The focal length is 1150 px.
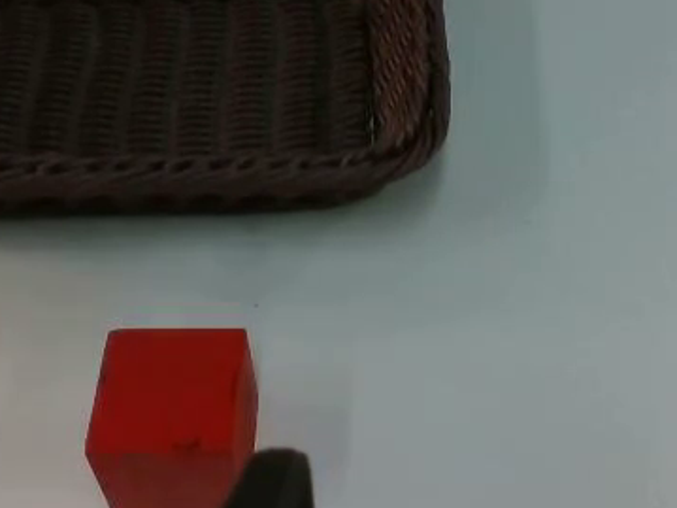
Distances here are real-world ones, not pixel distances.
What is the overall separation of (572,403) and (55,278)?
217mm

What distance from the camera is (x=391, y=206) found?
496mm

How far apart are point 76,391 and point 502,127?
0.722 feet

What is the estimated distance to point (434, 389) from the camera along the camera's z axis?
1.443 feet

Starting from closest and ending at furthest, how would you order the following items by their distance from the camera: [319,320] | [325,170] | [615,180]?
[325,170], [319,320], [615,180]

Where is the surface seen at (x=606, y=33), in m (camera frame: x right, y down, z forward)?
(0.130, -0.108, 0.555)

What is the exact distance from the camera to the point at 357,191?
475mm

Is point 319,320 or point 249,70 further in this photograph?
point 249,70

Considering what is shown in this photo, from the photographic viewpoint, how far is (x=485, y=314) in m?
0.459

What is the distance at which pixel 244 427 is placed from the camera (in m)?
0.406

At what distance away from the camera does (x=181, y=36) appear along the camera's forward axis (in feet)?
1.804

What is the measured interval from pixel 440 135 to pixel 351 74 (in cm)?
10.0

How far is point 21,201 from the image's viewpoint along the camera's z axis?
1.568ft

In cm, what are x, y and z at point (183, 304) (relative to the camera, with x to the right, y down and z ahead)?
(-6.3, 2.1, 47.2)

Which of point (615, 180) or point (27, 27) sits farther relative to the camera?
point (27, 27)

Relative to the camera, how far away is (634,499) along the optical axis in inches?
16.05

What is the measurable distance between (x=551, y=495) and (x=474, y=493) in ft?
0.089
